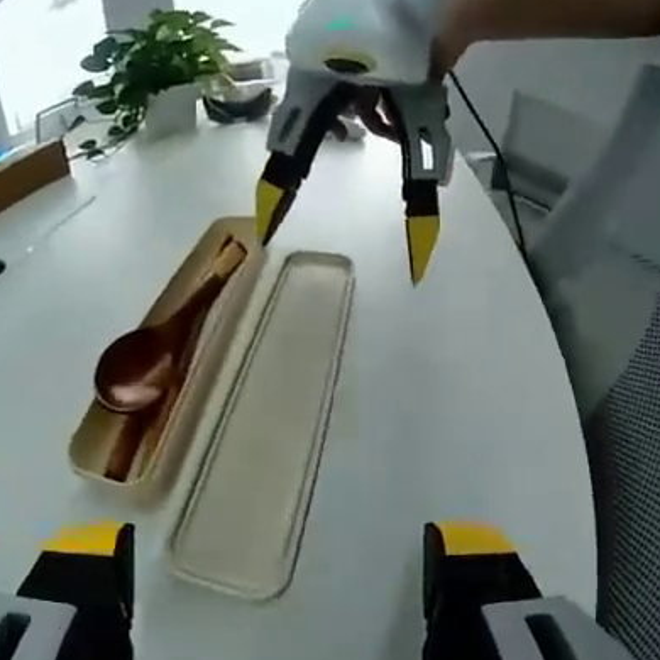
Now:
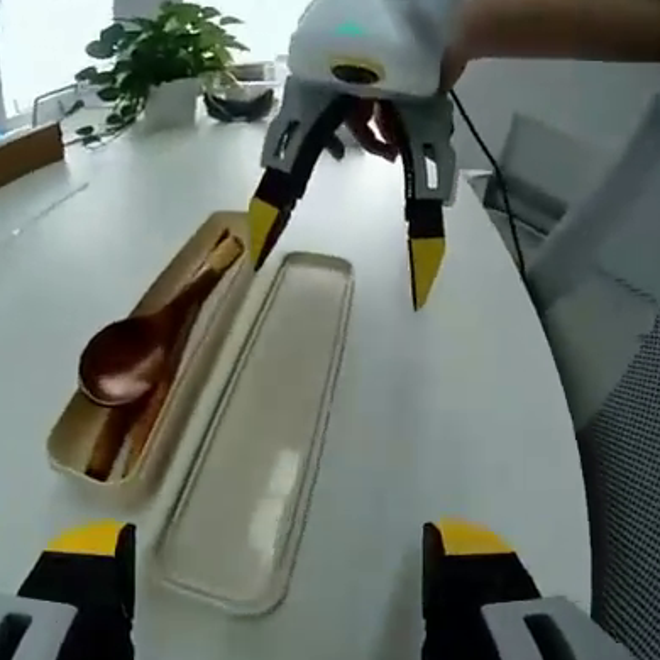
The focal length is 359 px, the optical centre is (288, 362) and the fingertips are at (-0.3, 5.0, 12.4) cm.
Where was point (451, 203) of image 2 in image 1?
[446, 183]
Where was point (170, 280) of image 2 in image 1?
[177, 289]
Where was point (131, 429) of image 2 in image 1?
[145, 433]
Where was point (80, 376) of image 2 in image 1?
[96, 386]
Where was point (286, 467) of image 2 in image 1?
[291, 464]
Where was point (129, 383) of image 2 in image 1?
[140, 390]
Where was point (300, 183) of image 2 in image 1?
[304, 165]
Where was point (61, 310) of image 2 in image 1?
[74, 321]
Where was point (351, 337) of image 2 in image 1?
[351, 335]
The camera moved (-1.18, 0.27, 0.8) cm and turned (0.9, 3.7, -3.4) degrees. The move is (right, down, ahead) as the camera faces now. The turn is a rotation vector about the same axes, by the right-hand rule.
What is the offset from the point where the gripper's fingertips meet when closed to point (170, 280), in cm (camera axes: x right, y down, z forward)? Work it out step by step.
Match in image 1: (177, 289)
Lens distortion: too large to triangulate
Depth ≈ 22.1 cm
Right of the camera ≈ -7.7 cm
Down from the camera ≈ -5.4 cm
Offset = (right, down, depth) − fingertips = (-7.7, -5.4, 22.1) − (-0.3, 5.0, 12.4) = (-7.4, -10.4, 9.7) cm
Between the fingers? no
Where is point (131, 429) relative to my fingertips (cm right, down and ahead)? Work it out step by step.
Match in image 1: (145, 433)
Lens distortion: large, but it mostly cancels out here
Without the rotation = (145, 433) rotated by (-0.9, -3.7, 3.4) degrees = (113, 431)
Parallax in x = 113 − 131 = -18 px
Pixels from centre = 113 − 288 = -175 px
Depth = (focal length × move right − pixels from centre × move ahead) ÷ parallax = (359 × (-1.18) − (-175) × 0.8) ÷ (-18) = (-423.62 − (-140)) ÷ (-18) = -283.62 ÷ (-18) = 15.8 cm
Right of the camera ≈ -7.5 cm
Down from the camera ≈ 3.2 cm
Offset = (right, down, depth) − fingertips = (-7.5, 3.2, 15.8) − (-0.3, 5.0, 12.4) = (-7.2, -1.8, 3.4) cm
Between the fingers? no
